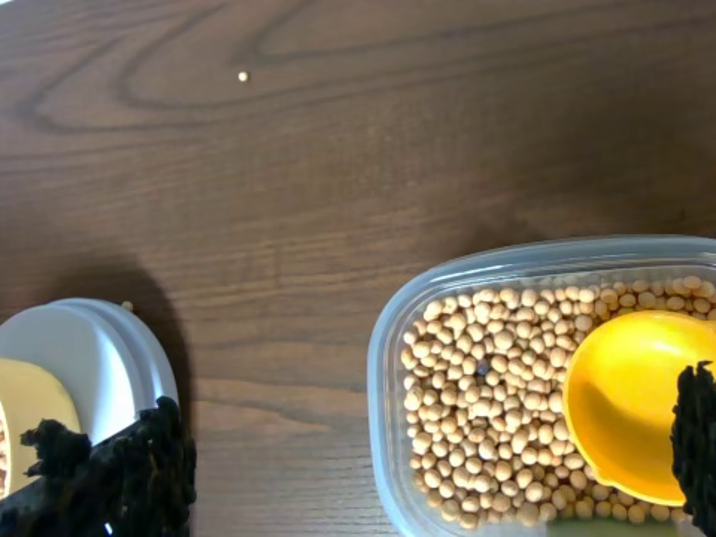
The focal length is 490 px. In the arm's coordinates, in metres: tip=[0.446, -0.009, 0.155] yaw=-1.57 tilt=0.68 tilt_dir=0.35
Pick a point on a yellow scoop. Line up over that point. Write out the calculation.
Yellow scoop: pixel (636, 352)
Spot straight below the gripper: (488, 404)
Error right in the image: about 0.056 m
Error up in the image: about 0.020 m
Image right, in the arm's axes = (cos(yaw), sin(yaw)) = (cos(-1.57), sin(-1.57)) = (0.001, -1.000)
Image up, in the arm's axes = (-sin(yaw), cos(yaw)) = (1.000, 0.001)
Move = error right * image right + error up * image up = 0.056 * (0.001, -1.000) + 0.020 * (1.000, 0.001) = (0.020, -0.056) m
New position = tip + move = (0.446, -0.009) + (0.020, -0.056) = (0.466, -0.065) m
Distance to move = sqrt(0.020^2 + (-0.056)^2) = 0.059 m
Lined up before the move (within 0.02 m)? 0.059 >= 0.02, so no
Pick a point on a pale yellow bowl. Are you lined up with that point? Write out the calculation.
Pale yellow bowl: pixel (32, 394)
Spot straight below the gripper: (488, 404)
Error right in the image: about -0.230 m
Error up in the image: about -0.003 m
Image right, in the arm's axes = (cos(yaw), sin(yaw)) = (cos(-1.57), sin(-1.57)) = (0.001, -1.000)
Image up, in the arm's axes = (-sin(yaw), cos(yaw)) = (1.000, 0.001)
Move = error right * image right + error up * image up = -0.230 * (0.001, -1.000) + (-0.003) * (1.000, 0.001) = (-0.003, 0.230) m
New position = tip + move = (0.446, -0.009) + (-0.003, 0.230) = (0.443, 0.221) m
Distance to move = sqrt((-0.003)^2 + 0.230^2) = 0.230 m
Lined up (within 0.02 m)? 0.230 >= 0.02, so no
